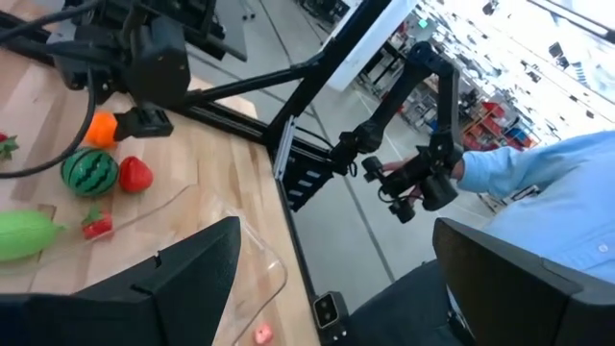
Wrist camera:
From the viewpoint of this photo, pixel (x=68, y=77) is 34.1 centimetres away.
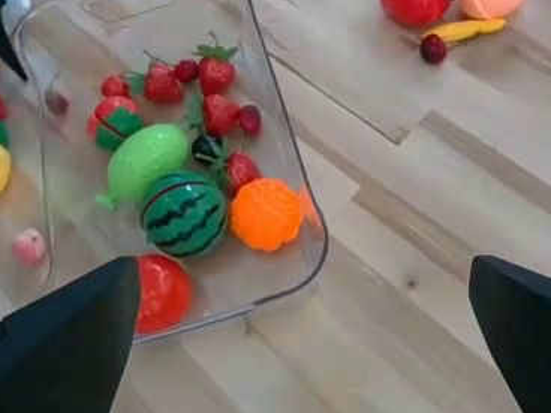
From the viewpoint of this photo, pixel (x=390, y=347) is 33.7 centimetres away.
